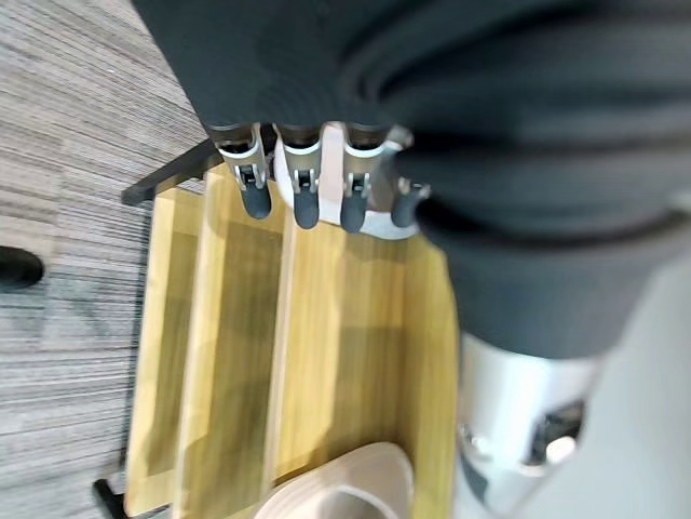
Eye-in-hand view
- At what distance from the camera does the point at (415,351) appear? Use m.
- 0.424 m or so.
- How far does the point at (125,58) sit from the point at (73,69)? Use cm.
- I get 8.0 cm.
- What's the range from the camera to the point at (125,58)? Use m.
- It's about 0.537 m away.
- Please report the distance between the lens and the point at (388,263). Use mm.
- The point at (388,263) sits about 392 mm away.
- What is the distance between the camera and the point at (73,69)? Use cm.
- Around 48.9 cm.
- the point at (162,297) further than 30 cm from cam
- yes
